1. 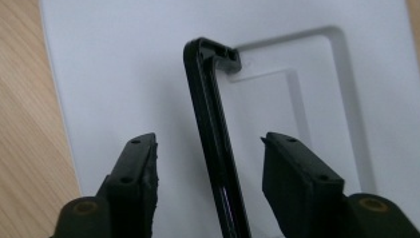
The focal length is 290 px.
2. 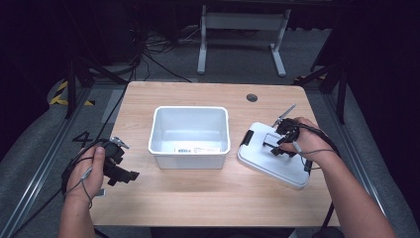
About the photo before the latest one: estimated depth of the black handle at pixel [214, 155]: 4.0 in.
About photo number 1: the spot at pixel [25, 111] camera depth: 6.3 in.
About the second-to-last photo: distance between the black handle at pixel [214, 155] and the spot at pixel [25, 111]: 4.9 in.
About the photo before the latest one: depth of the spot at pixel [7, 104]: 6.3 in.
